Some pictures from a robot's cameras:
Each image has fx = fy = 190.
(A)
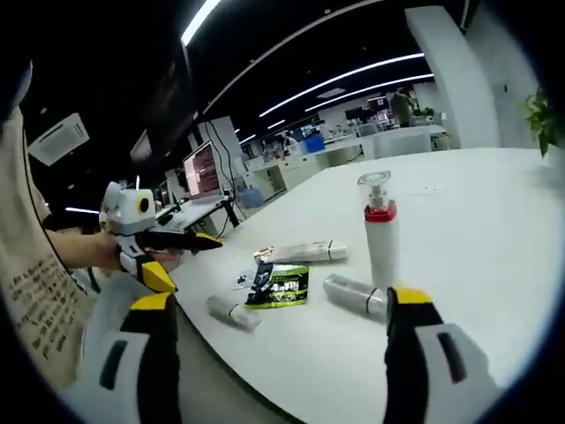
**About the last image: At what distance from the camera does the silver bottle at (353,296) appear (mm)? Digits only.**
213

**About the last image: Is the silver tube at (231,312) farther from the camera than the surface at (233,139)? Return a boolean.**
False

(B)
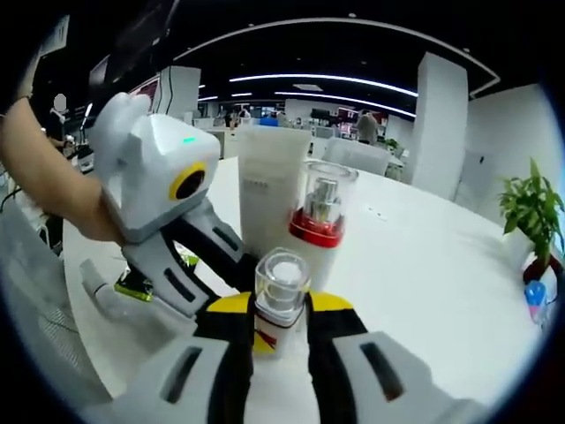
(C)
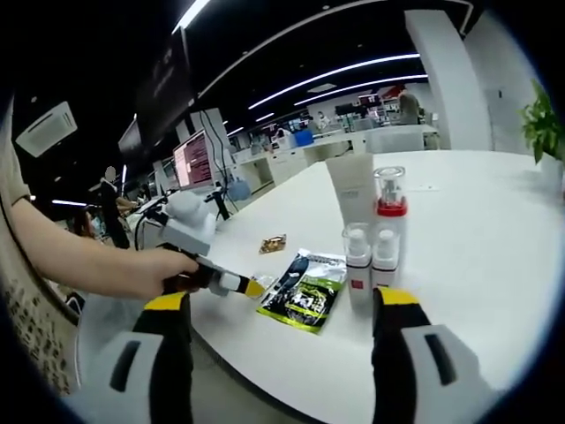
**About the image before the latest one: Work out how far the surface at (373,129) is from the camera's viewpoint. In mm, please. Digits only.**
3157

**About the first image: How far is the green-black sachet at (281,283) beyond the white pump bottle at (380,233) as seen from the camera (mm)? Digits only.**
135

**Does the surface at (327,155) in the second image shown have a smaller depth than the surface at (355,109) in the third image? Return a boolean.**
True

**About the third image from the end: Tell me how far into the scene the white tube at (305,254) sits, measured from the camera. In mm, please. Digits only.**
360

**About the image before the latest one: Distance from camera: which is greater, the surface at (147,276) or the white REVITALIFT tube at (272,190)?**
white REVITALIFT tube at (272,190)

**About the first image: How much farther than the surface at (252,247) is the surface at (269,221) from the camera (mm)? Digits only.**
158

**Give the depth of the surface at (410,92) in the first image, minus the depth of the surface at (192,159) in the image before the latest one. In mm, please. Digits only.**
3378

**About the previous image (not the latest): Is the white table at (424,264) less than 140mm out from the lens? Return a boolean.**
False

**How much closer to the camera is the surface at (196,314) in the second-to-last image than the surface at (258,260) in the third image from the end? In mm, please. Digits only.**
346

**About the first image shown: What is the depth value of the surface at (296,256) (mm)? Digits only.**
371

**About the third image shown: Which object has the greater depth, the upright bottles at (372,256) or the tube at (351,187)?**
tube

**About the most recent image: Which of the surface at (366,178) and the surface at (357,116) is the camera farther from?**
surface at (357,116)

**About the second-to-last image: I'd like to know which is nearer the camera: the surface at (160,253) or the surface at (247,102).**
surface at (160,253)

